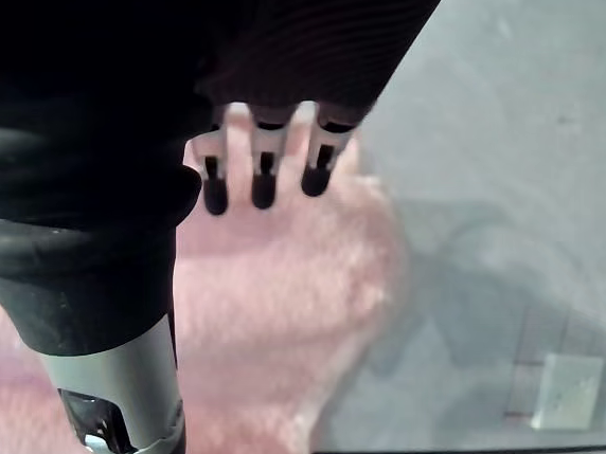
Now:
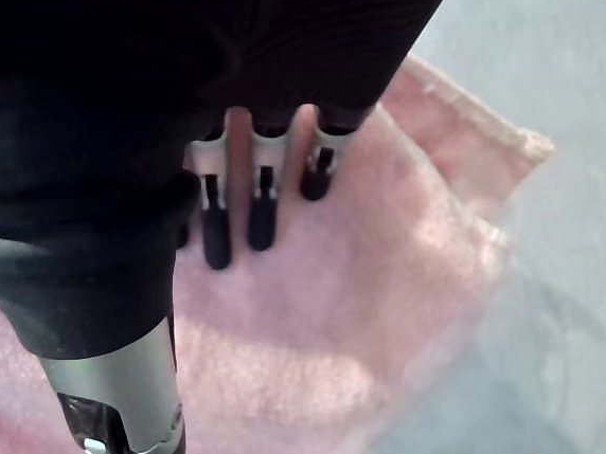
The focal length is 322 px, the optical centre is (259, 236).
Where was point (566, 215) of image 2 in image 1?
[411, 136]
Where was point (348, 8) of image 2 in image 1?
on the gripper
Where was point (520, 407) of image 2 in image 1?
[440, 273]
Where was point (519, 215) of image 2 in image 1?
[377, 150]
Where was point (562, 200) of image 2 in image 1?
[404, 128]
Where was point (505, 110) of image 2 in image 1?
hidden
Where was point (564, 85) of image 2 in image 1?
hidden
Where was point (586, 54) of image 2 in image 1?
hidden
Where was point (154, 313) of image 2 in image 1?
on the gripper
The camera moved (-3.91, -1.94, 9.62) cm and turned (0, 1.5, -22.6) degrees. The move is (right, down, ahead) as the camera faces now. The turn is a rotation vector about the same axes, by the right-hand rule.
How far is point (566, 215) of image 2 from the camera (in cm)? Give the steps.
Match in image 1: (411, 136)
Lens distortion: small
Without the rotation = (411, 136) rotated by (0, -1.5, 22.6) degrees = (427, 201)
Disparity in x = 427 - 566 = -139 px
Pixels from centre = 427 - 259 = 168 px
Depth = (focal length × move right - pixels from centre × move ahead) / disparity = (322 × (-3.91) - 168 × 9.62) / (-139) = (-1259.02 - 1616.16) / (-139) = -2875.18 / (-139) = 20.7 cm
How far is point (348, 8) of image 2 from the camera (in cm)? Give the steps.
Match in image 1: it moves with the camera, so can't triangulate
Depth ≈ 6.2 cm
